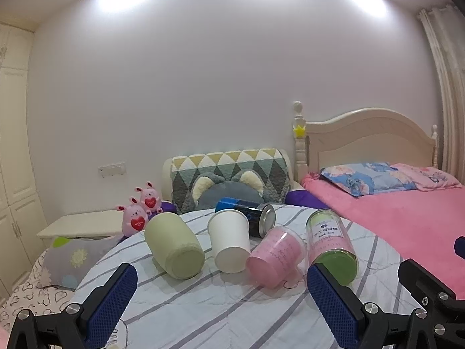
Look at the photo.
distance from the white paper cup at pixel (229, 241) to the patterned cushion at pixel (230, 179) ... 0.794 m
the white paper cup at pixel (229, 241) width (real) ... 0.058 m
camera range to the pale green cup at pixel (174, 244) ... 0.278 m
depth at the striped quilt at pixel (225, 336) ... 0.186 m
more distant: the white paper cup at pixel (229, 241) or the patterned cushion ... the patterned cushion
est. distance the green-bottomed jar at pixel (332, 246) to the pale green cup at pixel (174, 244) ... 0.207 m
